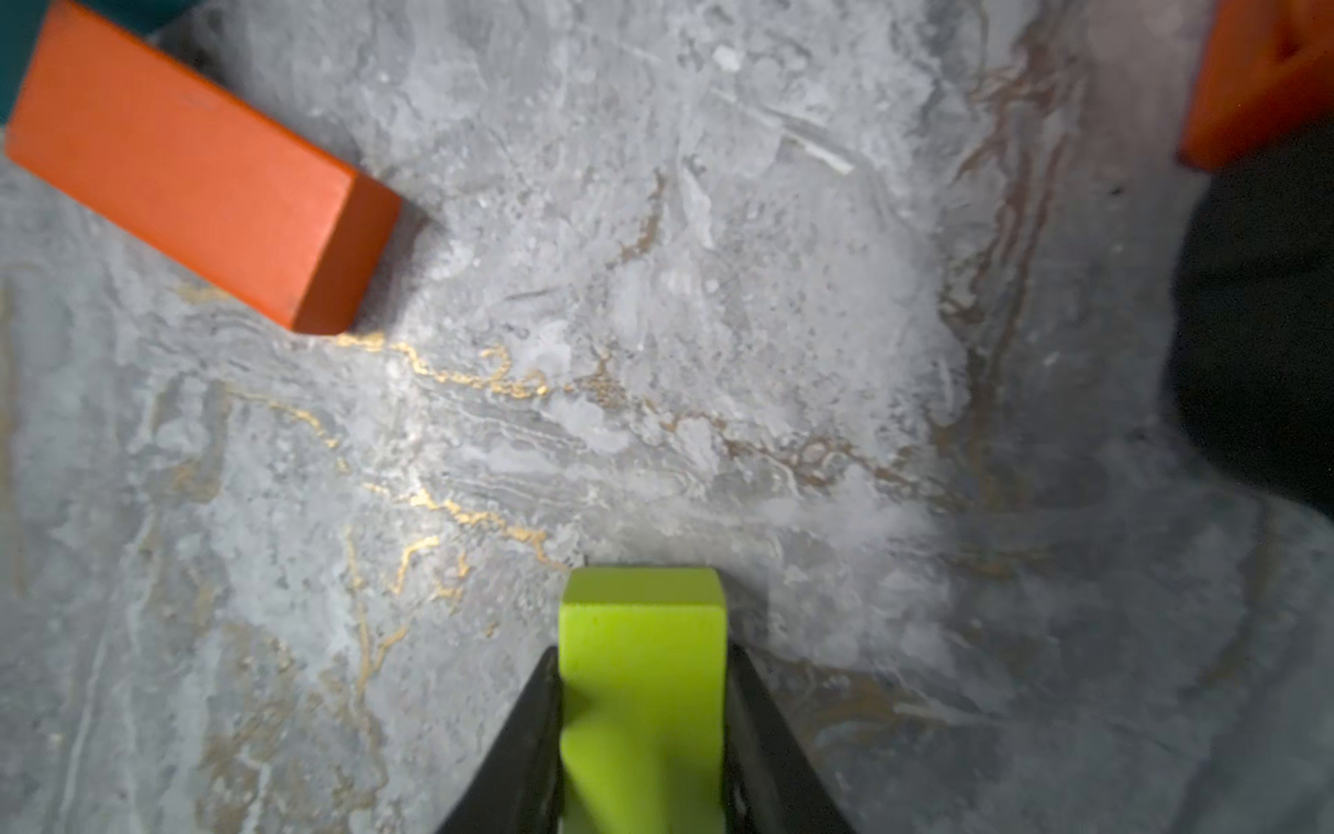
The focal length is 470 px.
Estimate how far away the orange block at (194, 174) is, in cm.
7.7
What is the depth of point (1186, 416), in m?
0.089
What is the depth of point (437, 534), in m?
0.095
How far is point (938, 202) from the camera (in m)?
0.087
